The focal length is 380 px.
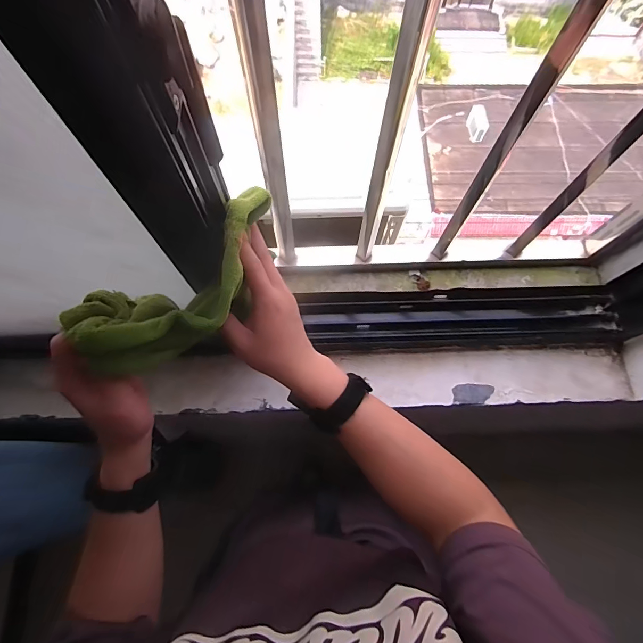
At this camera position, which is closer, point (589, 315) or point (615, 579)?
point (589, 315)

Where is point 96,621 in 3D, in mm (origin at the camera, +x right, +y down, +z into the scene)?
(-205, 273, 344)

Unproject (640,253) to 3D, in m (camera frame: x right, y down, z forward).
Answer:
(0.467, -0.099, 0.554)

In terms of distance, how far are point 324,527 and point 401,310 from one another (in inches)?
12.80

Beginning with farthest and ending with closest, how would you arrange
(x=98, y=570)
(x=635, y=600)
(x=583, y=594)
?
1. (x=583, y=594)
2. (x=635, y=600)
3. (x=98, y=570)

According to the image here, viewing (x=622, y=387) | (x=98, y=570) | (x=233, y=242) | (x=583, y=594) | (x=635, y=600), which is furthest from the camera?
(x=583, y=594)

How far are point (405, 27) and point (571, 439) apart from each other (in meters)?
2.148

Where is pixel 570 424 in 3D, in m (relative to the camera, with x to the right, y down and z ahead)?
(1.239, 0.512, 1.877)

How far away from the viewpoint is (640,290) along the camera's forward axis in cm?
52.9

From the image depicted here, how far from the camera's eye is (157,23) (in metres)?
0.163

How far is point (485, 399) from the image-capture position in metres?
0.572

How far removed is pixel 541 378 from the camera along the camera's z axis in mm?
580

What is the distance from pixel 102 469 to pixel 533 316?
1.977 feet

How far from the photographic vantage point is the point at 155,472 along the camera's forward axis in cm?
38.1

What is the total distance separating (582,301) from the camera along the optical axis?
1.968 feet

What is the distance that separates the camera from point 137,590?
14.62 inches

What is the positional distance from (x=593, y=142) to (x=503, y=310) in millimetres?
247

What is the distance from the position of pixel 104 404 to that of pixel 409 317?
0.429 metres

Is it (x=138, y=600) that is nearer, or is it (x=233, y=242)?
(x=233, y=242)

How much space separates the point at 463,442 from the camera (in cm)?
226.8

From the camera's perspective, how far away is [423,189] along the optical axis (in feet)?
2.494

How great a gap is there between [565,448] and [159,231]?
2215 millimetres

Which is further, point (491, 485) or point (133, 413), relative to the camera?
point (491, 485)
